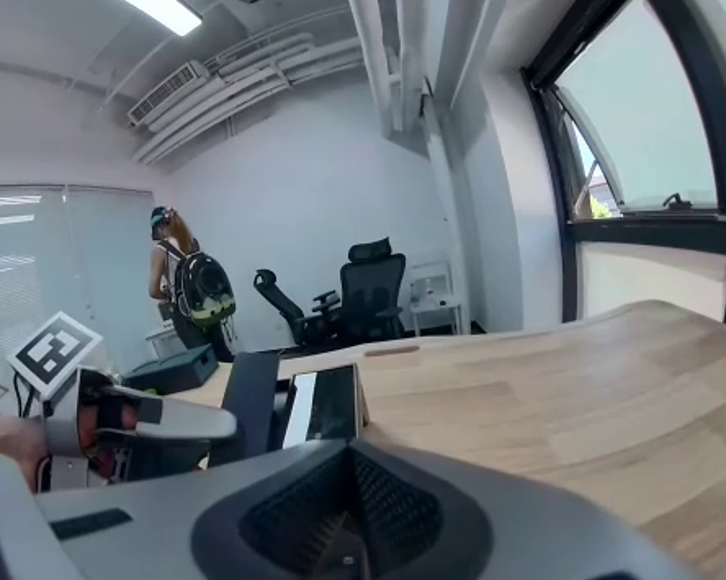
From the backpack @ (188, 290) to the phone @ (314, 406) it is 4.3 feet.
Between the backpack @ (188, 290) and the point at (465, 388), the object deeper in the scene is the backpack @ (188, 290).
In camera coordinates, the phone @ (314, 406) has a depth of 0.7 feet.
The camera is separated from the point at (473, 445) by 0.7 feet.
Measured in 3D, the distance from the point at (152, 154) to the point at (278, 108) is 5.0 feet.
